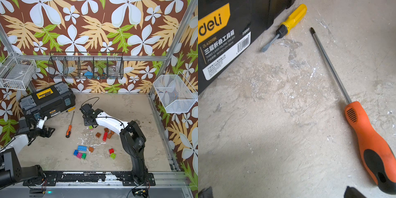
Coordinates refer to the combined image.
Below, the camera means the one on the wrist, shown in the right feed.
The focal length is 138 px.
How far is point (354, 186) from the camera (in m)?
0.171
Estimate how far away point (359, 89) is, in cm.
22.3
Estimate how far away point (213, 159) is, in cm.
15.6
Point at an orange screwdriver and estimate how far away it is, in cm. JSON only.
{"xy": [370, 142], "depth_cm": 16.7}
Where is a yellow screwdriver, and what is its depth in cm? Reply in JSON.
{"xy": [292, 17], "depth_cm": 23.0}
